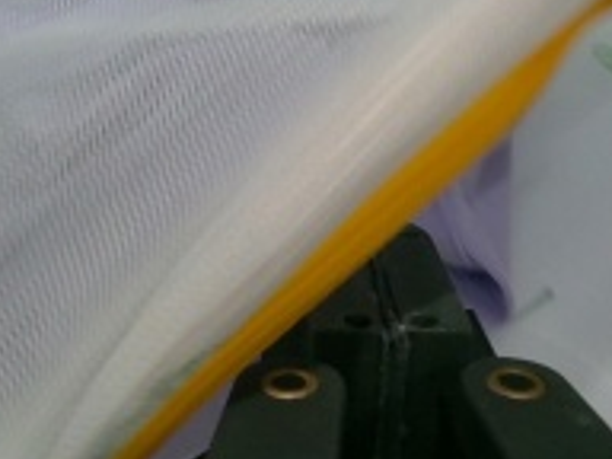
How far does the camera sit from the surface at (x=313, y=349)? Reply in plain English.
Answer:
The camera is separated from the surface at (x=313, y=349) by 3.2 inches.
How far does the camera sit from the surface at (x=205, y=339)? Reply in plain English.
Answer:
The camera is separated from the surface at (x=205, y=339) by 3.5 inches.
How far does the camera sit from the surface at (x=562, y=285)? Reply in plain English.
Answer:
The camera is separated from the surface at (x=562, y=285) by 6.6 inches.
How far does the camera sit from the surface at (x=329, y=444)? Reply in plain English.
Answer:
The camera is separated from the surface at (x=329, y=444) by 2.5 inches.
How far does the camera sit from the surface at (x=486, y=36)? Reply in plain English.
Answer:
The camera is separated from the surface at (x=486, y=36) by 3.5 inches.
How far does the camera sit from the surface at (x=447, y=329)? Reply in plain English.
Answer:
The camera is separated from the surface at (x=447, y=329) by 3.1 inches.
